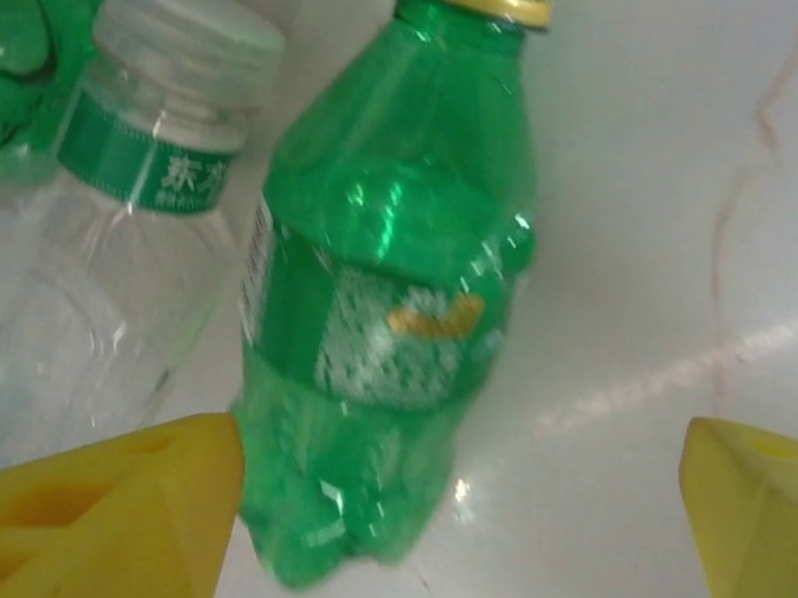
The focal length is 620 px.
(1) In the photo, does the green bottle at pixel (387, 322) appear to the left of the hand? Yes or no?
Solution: Yes
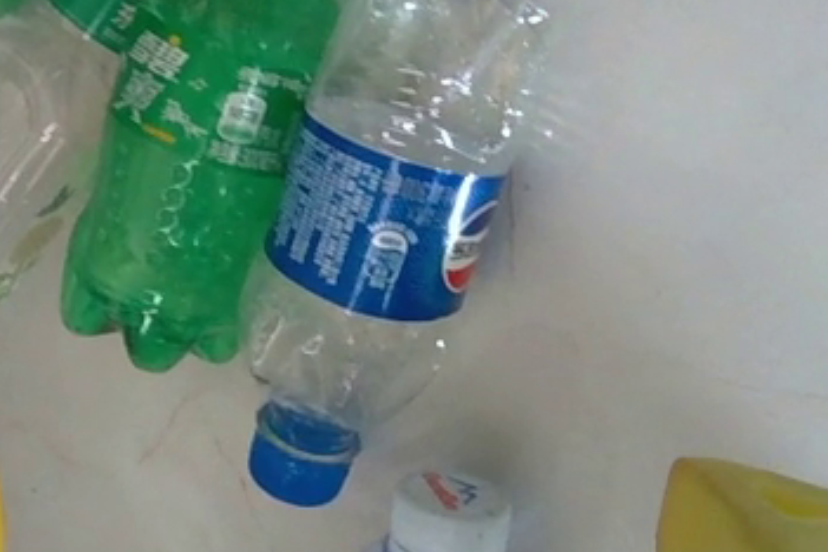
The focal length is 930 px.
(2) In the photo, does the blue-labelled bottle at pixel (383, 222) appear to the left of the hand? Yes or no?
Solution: No
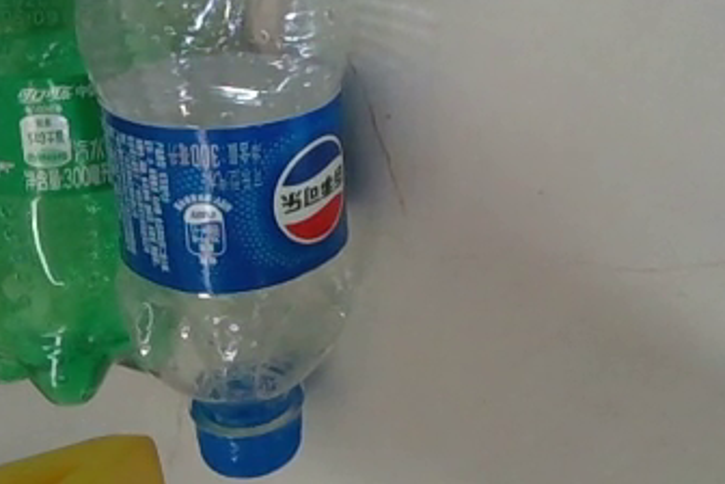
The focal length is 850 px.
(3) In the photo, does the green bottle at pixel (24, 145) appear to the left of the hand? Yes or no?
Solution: Yes
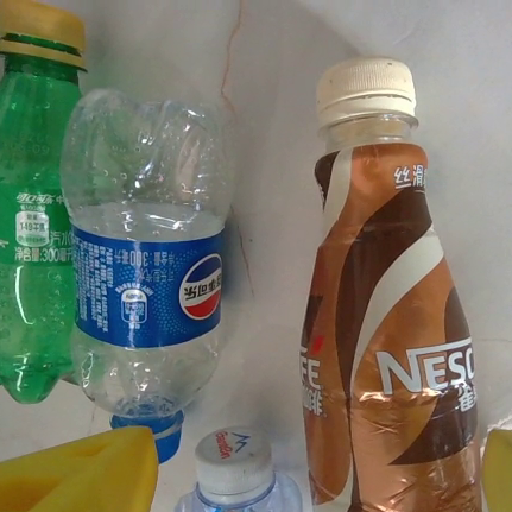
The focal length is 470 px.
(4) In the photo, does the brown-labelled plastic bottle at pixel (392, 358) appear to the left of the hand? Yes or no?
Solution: No
